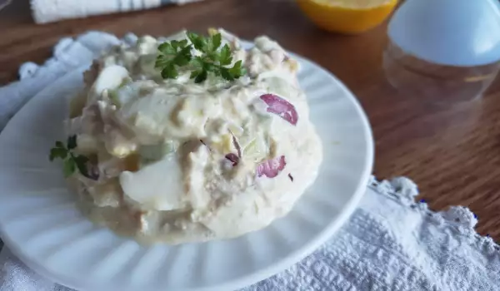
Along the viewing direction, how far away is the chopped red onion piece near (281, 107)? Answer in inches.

17.1 in

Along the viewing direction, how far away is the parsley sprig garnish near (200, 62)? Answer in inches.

17.2 in

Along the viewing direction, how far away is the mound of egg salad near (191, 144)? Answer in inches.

16.1 in

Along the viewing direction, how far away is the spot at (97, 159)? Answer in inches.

16.7 in

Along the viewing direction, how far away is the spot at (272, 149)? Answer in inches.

16.7 in

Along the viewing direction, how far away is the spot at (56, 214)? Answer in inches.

16.6 in

